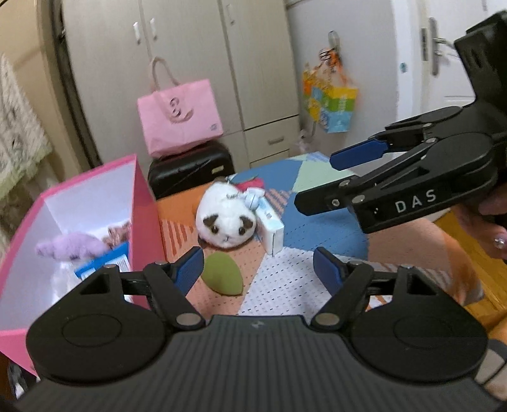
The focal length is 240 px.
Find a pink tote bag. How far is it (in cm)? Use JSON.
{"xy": [179, 117], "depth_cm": 86.7}
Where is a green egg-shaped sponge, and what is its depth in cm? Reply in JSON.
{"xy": [223, 274], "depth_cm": 22.9}
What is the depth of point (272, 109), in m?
1.165
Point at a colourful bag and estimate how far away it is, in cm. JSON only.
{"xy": [329, 102], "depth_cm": 81.5}
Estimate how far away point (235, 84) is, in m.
1.020
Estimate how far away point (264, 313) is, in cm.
21.3
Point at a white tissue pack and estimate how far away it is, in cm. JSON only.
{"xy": [271, 229], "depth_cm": 25.9}
